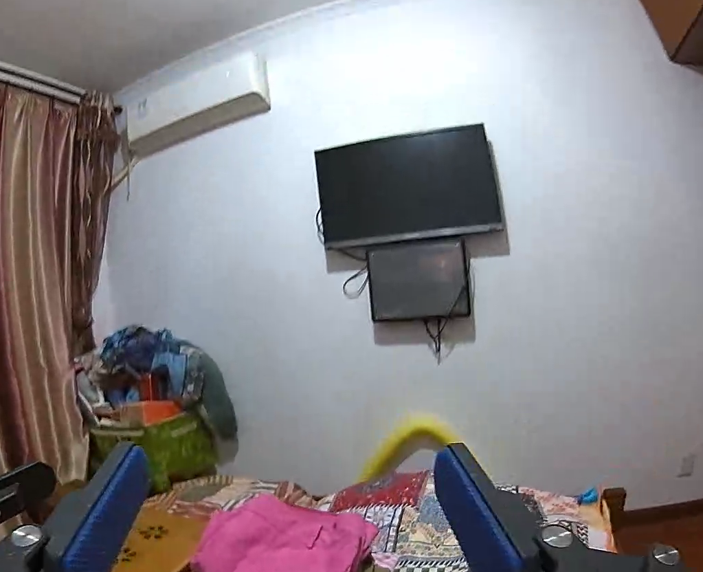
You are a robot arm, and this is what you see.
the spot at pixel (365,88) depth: 1.78 metres
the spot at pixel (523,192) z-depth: 1.60 metres
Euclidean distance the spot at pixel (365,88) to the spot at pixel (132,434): 1.83 metres
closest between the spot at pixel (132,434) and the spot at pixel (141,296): The spot at pixel (132,434)
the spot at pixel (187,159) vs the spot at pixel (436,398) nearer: The spot at pixel (436,398)
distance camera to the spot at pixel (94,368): 1.76 metres
